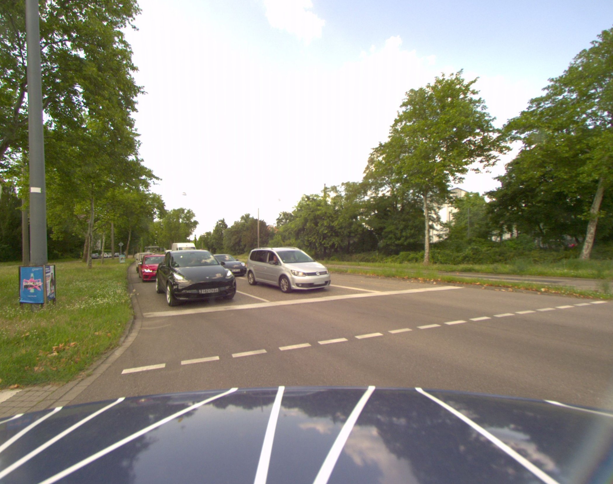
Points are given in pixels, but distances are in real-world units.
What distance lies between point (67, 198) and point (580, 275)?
2719 cm

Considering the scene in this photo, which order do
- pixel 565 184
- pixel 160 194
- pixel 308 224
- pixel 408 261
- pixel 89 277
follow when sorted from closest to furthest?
pixel 89 277 → pixel 565 184 → pixel 408 261 → pixel 308 224 → pixel 160 194

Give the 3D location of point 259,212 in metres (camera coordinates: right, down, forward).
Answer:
(-11.28, -6.84, 61.50)

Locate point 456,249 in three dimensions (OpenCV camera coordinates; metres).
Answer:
(14.15, 0.73, 27.02)

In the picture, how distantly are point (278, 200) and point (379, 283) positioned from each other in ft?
81.6

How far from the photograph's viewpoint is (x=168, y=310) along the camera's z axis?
7.03 metres

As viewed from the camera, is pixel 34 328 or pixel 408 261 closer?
pixel 34 328

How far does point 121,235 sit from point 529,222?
63.1 meters

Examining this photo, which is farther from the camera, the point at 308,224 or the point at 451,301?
the point at 308,224

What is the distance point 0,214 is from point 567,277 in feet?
181

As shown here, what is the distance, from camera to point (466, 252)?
2398 cm

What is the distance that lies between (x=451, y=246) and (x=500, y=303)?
21.8 meters

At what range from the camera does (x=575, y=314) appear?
6.79 meters

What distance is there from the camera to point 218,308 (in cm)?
755

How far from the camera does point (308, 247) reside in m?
34.7

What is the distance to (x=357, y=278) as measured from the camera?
14.4m

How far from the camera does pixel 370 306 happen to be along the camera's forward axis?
768 cm

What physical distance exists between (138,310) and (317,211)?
84.5 ft

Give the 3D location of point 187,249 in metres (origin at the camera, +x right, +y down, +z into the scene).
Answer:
(-13.25, 0.83, 28.24)

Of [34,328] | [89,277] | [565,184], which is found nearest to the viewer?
[34,328]

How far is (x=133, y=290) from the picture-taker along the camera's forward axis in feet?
37.0

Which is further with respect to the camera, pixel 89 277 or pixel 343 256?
pixel 343 256

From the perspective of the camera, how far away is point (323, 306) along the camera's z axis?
7.63 metres
